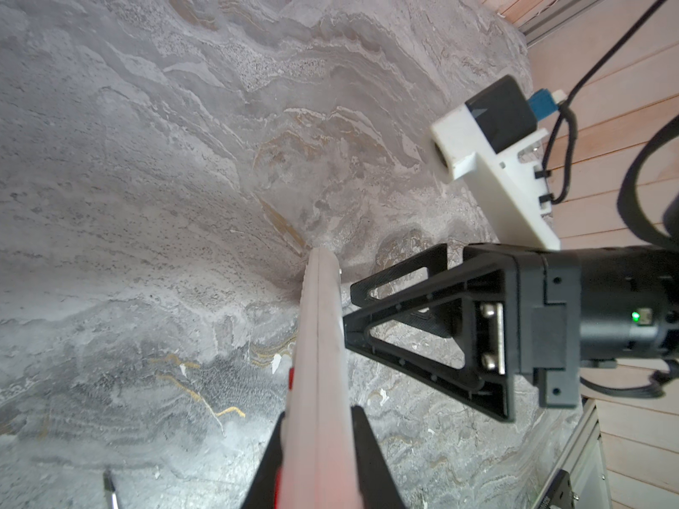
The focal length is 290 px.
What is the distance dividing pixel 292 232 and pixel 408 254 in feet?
0.459

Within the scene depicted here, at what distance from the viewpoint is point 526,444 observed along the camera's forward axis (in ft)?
1.427

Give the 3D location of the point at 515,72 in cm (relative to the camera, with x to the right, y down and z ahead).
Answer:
(30.7, -30.0, 53.9)

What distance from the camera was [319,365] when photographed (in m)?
0.086

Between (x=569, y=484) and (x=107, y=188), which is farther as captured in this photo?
(x=569, y=484)

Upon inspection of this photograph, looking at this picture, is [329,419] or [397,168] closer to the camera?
[329,419]

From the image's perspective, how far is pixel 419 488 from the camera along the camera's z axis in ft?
0.937

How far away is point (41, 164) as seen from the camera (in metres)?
0.136

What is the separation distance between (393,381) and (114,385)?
224 mm

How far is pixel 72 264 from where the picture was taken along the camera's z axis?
13.9 centimetres

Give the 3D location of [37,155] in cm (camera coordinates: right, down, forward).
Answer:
(-15.5, -4.8, 13.5)

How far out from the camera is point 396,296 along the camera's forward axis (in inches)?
5.59

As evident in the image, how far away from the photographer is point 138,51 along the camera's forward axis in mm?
169

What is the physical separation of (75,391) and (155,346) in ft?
0.130

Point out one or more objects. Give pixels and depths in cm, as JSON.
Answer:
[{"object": "remote", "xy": [319, 344], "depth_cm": 9.6}]

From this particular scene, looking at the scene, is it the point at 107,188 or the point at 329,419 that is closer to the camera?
the point at 329,419

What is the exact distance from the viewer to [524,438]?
43.2 cm

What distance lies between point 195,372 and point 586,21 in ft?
2.673
